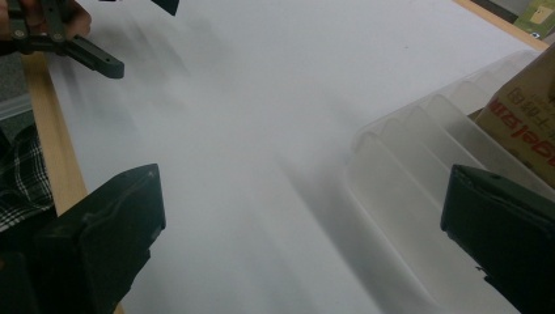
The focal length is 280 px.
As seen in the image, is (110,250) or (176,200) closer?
(110,250)

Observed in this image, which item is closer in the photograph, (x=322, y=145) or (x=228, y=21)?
(x=322, y=145)

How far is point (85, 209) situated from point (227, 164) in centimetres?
18.9

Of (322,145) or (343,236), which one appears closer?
(343,236)

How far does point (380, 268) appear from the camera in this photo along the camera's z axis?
0.684 ft

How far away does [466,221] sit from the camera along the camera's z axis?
7.8 cm

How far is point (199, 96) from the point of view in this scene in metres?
0.293

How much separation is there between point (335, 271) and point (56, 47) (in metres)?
0.274

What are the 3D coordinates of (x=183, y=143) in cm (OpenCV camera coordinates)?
(-8.6, -1.3, 26.3)

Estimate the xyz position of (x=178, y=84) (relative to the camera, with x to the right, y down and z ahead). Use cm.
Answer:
(-10.4, -7.8, 30.2)

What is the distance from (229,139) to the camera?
265 millimetres

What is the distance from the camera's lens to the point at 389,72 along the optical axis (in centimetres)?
31.3

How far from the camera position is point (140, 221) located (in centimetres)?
7.4

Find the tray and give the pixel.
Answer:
[420, 172]

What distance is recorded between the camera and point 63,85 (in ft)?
0.978

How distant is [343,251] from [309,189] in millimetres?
56

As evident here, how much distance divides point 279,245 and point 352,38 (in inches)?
10.31

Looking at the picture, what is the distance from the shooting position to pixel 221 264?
0.208m

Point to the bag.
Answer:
(524, 124)
